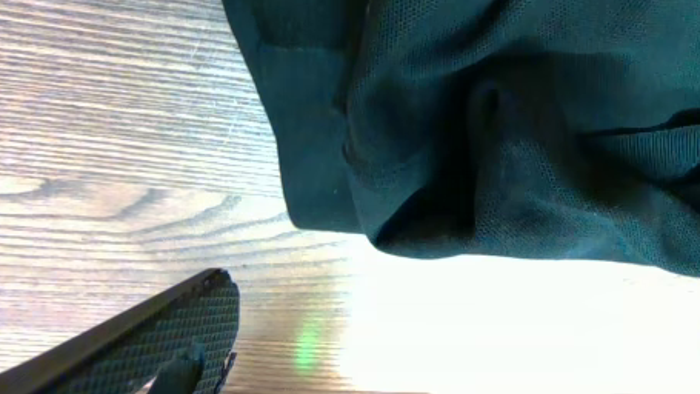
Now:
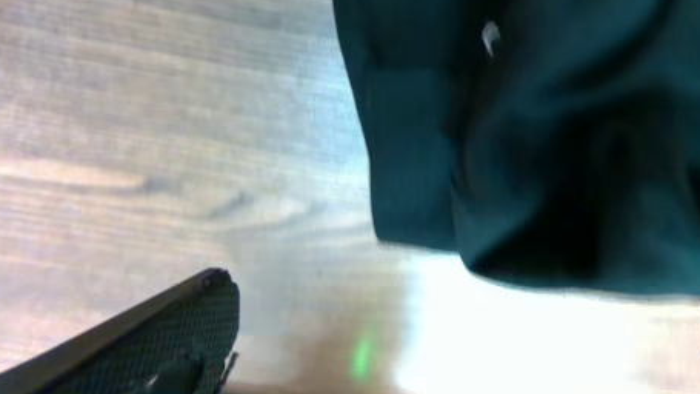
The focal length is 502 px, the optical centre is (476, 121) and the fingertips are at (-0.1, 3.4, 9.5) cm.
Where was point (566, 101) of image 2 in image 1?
[442, 65]
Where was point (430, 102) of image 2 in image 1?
[327, 80]
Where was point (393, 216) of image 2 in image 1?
[303, 198]
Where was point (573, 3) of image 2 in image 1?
out of view
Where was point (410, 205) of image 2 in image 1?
[315, 185]
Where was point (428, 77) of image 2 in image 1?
[320, 56]
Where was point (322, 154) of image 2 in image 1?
[230, 143]
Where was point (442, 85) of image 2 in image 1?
[333, 63]
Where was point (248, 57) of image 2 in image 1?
[137, 47]
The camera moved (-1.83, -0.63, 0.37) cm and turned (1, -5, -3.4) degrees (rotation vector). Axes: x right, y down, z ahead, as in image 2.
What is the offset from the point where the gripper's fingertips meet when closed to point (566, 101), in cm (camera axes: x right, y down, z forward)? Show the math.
Match in image 1: (442, 65)
Lens distortion: small
Corrected for the turn = (442, 65) rotated by (-1, 5, 3.4) degrees = (489, 73)
Parallax in x = 489 - 566 = -77 px
Pixels from centre = 489 - 476 = 13 px
Depth = (focal length · move right - pixels from centre · move ahead) / parallax = (502 · (-1.83) - 13 · 0.37) / (-77) = (-918.66 - 4.81) / (-77) = -923.47 / (-77) = 12.0 cm
Right of the camera = (x - centre x) · depth / focal length = (566 - 476) · 12.0 / 502 = 2.2 cm
Down from the camera = (y - centre y) · depth / focal length = (101 - 121) · 12.0 / 502 = -0.5 cm
From the fingertips = (right, down, depth) - fingertips = (2.2, -0.5, 12.0) - (-0.1, 3.4, 9.5) = (2.3, -3.9, 2.5) cm
Is that point where the fingertips would close? no
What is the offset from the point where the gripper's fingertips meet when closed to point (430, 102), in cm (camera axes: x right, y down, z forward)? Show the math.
Match in image 1: (327, 80)
Lens distortion: small
Corrected for the turn = (327, 80) rotated by (-1, 5, 3.4) degrees = (376, 82)
Parallax in x = 376 - 430 = -54 px
Pixels from centre = 376 - 476 = -100 px
Depth = (focal length · move right - pixels from centre · move ahead) / parallax = (502 · (-1.83) - (-100) · 0.37) / (-54) = (-918.66 - (-37)) / (-54) = -881.66 / (-54) = 16.3 cm
Right of the camera = (x - centre x) · depth / focal length = (430 - 476) · 16.3 / 502 = -1.5 cm
Down from the camera = (y - centre y) · depth / focal length = (102 - 121) · 16.3 / 502 = -0.6 cm
From the fingertips = (right, down, depth) - fingertips = (-1.5, -0.6, 16.3) - (-0.1, 3.4, 9.5) = (-1.4, -4.0, 6.8) cm
Is that point where the fingertips would close? no
